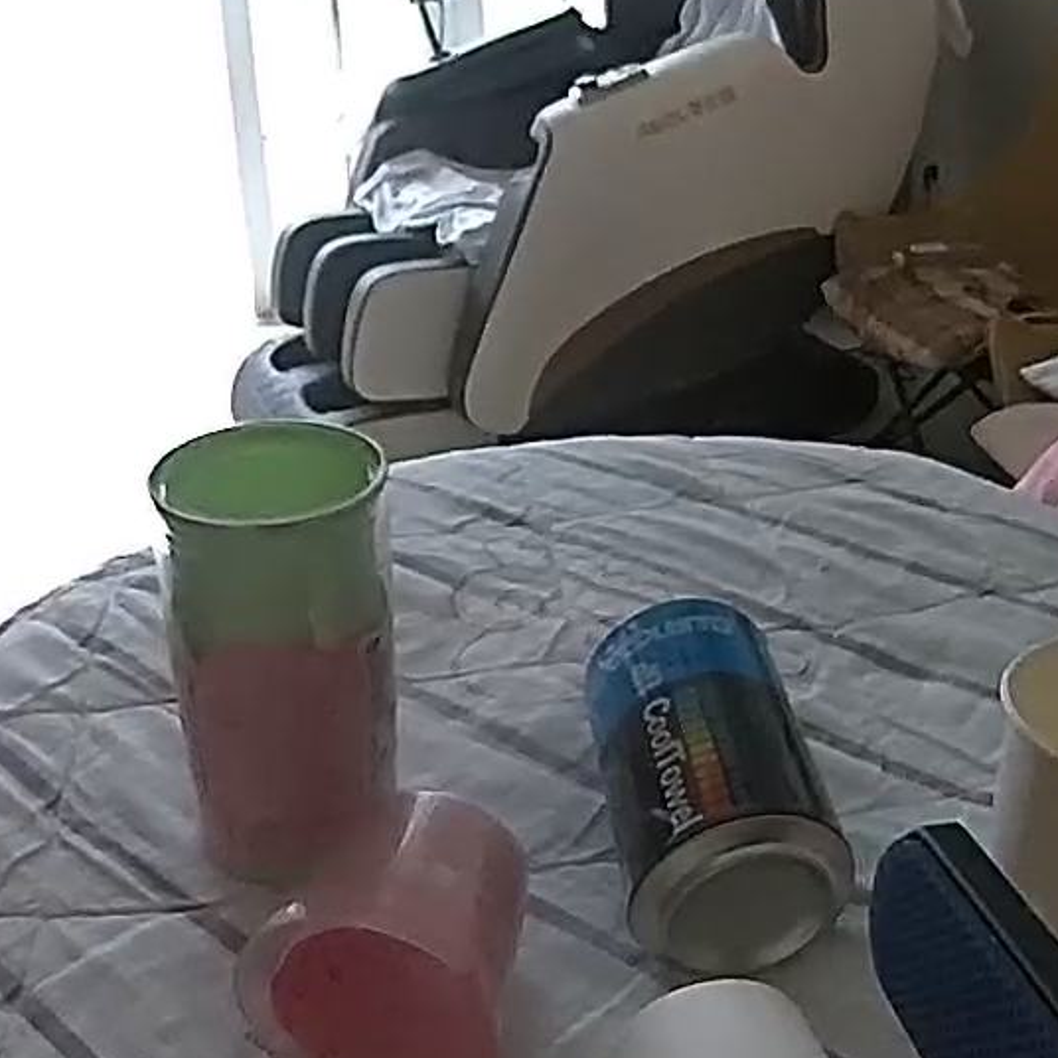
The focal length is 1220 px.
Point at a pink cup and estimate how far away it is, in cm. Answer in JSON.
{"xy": [381, 980], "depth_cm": 27.5}
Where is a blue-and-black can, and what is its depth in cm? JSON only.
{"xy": [721, 820], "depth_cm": 29.8}
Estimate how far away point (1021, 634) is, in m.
0.44
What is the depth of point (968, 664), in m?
0.43
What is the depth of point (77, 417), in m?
2.59
